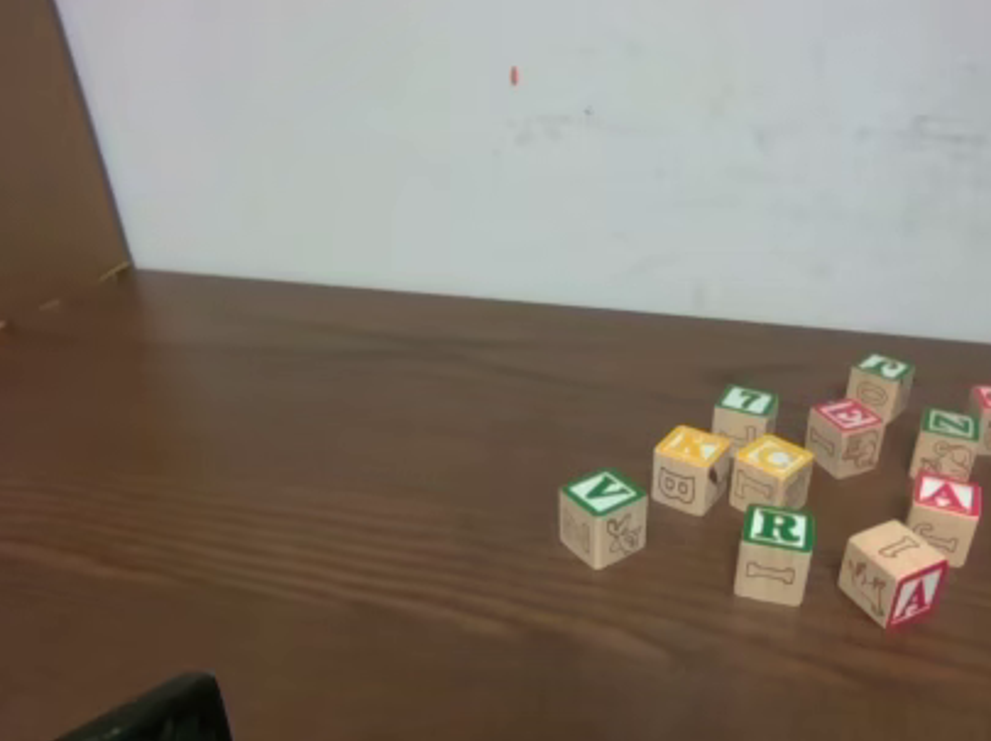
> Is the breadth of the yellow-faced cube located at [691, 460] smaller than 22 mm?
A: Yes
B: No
B
